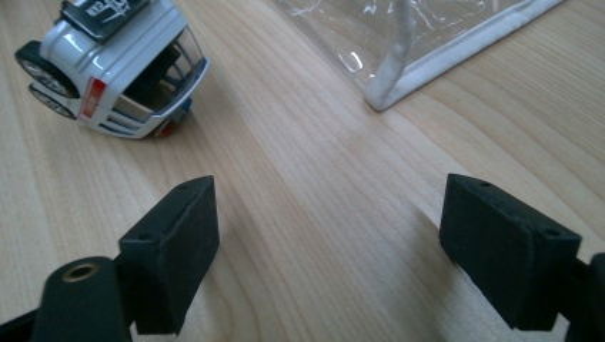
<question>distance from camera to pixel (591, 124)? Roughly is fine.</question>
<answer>12 cm</answer>
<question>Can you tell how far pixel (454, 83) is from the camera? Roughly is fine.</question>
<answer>14 cm</answer>
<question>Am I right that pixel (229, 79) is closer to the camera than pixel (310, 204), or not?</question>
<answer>no</answer>
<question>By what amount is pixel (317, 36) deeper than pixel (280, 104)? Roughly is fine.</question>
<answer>2 cm</answer>
